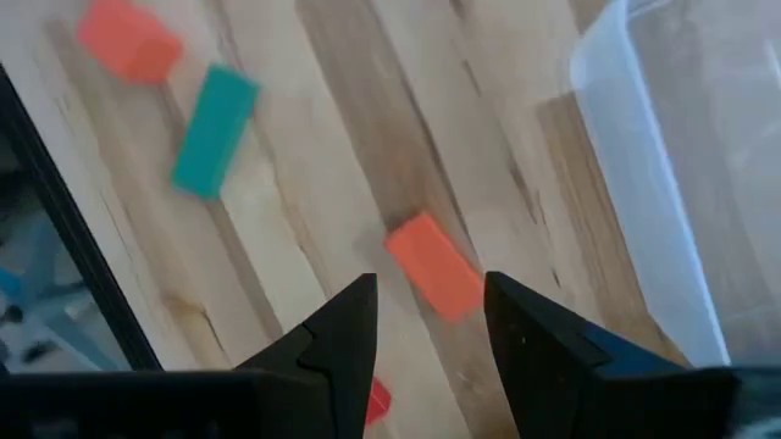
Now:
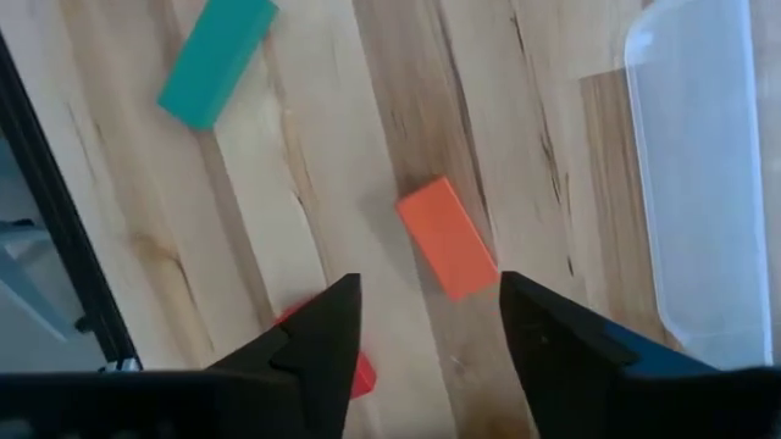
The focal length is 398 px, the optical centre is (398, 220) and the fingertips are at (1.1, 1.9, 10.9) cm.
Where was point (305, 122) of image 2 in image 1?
[297, 181]
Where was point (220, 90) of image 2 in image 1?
[220, 164]
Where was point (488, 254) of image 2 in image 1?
[475, 275]
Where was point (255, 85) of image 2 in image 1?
[250, 155]
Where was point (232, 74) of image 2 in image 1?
[229, 149]
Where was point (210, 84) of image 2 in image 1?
[212, 160]
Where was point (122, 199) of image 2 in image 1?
[152, 267]
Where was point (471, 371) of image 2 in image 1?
[477, 384]
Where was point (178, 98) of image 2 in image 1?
[187, 174]
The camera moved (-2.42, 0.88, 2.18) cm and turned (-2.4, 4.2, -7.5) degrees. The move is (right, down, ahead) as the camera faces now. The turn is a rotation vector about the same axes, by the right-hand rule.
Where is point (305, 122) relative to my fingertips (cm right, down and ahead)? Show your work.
In image 1: (297, 181)
Lens distortion: small
Without the rotation = (297, 181) rotated by (2.4, -4.2, 7.5) degrees = (272, 148)
Parallax in x = 272 − 305 = -33 px
Pixels from centre = 272 − 398 = -126 px
Depth = (focal length × move right − pixels from centre × move ahead) / parallax = (398 × (-2.42) − (-126) × 2.18) / (-33) = (-963.16 − (-274.68)) / (-33) = -688.48 / (-33) = 20.9 cm
Right of the camera = (x − centre x) × depth / focal length = (305 − 398) × 20.9 / 398 = -4.9 cm
Down from the camera = (y − centre y) × depth / focal length = (122 − 220) × 20.9 / 398 = -5.1 cm
Offset = (right, down, depth) − fingertips = (-4.9, -5.1, 20.9) − (1.1, 1.9, 10.9) = (-6.0, -7.0, 10.0) cm
Would the fingertips close on that exact spot? no
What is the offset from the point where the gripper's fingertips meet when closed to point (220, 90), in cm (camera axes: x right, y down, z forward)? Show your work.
In image 1: (220, 164)
Lens distortion: small
Without the rotation = (220, 164) rotated by (2.4, -4.2, 7.5) degrees = (193, 119)
Parallax in y = 119 − 90 = 29 px
Pixels from centre = 119 − 220 = -101 px
Depth = (focal length × move down − pixels from centre × move ahead) / parallax = (398 × 0.88 − (-101) × 2.18) / 29 = (350.24 − (-220.18)) / 29 = 570.42 / 29 = 19.7 cm
Right of the camera = (x − centre x) × depth / focal length = (220 − 398) × 19.7 / 398 = -8.8 cm
Down from the camera = (y − centre y) × depth / focal length = (90 − 220) × 19.7 / 398 = -6.4 cm
Offset = (right, down, depth) − fingertips = (-8.8, -6.4, 19.7) − (1.1, 1.9, 10.9) = (-9.9, -8.3, 8.8) cm
Would the fingertips close on that exact spot? no
